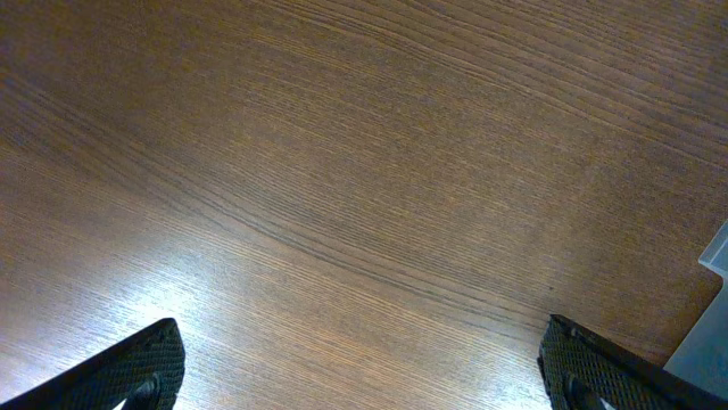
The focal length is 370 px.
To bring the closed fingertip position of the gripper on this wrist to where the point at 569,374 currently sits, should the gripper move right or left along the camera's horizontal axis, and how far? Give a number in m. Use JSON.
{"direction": "right", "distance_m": 0.047}

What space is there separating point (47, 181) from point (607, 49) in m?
0.442

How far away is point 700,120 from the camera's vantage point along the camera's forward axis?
0.788 ft

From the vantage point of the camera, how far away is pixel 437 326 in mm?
290

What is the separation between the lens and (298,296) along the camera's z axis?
0.300 metres

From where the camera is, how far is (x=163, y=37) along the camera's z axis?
274mm

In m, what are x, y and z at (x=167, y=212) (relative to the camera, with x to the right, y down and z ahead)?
(-0.162, 0.005, 0.301)

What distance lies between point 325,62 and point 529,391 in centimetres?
29.7

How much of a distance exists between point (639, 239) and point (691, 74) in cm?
11.2

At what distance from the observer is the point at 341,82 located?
264 mm

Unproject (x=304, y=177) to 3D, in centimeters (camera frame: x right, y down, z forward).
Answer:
(-4.7, -2.2, 28.1)

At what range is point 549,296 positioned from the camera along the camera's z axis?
0.274m

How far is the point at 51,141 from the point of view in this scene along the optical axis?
30.2cm

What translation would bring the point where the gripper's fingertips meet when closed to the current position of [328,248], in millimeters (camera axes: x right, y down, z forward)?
(-28, 0, 194)

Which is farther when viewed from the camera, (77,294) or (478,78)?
(77,294)

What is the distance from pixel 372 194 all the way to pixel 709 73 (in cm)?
23.2

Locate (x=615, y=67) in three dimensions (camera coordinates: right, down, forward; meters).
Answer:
(0.165, -0.091, 0.241)

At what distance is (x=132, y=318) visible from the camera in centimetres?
32.5

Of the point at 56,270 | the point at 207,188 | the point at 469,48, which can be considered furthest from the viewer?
the point at 56,270

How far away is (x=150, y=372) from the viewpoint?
81 mm

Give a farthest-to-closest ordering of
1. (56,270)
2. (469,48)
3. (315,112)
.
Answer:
(56,270)
(315,112)
(469,48)

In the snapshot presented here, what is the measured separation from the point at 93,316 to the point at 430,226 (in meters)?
0.310

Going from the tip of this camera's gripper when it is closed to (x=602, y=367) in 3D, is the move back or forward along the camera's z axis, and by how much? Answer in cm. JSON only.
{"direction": "back", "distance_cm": 2.4}

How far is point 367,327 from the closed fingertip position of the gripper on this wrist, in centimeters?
21.3

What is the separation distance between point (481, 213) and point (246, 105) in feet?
0.630

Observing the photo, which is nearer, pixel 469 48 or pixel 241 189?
pixel 469 48

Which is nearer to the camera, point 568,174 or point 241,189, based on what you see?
point 568,174
